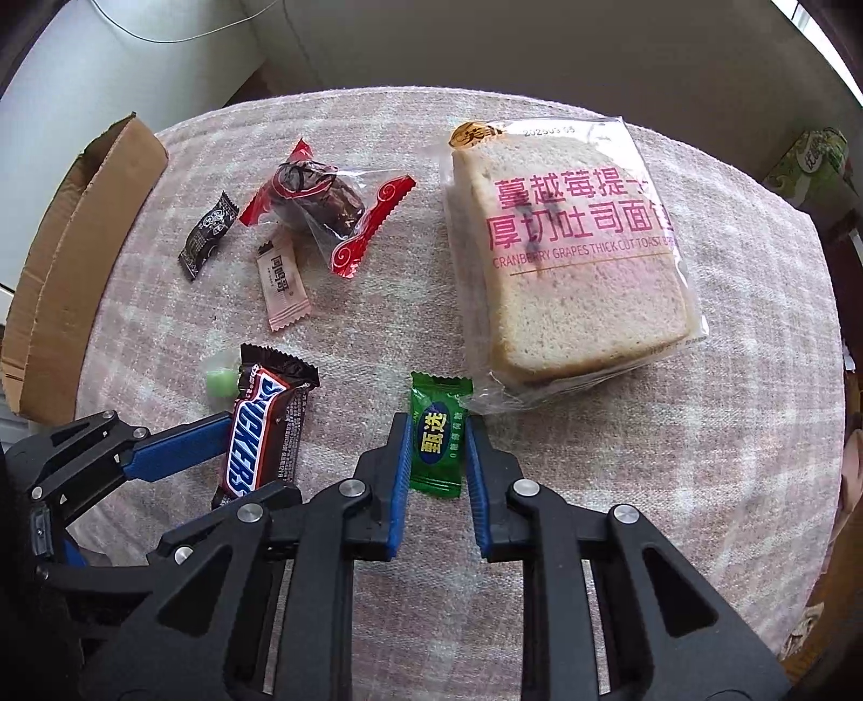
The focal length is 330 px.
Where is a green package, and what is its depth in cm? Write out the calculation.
Position in the image: (436, 410)
Edge pixels: (429, 493), (442, 377)
Span in the image = sqrt((442 - 429)^2 + (493 - 377)^2) = 117 px
Physical span ≈ 4.5 cm
Distance = focal length * physical span / span in the image = 330 * 4.5 / 117 = 12.7 cm
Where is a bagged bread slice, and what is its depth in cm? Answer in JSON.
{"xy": [588, 300], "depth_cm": 10.1}
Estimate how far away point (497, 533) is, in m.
0.066
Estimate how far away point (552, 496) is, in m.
0.074
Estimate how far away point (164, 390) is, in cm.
13.8
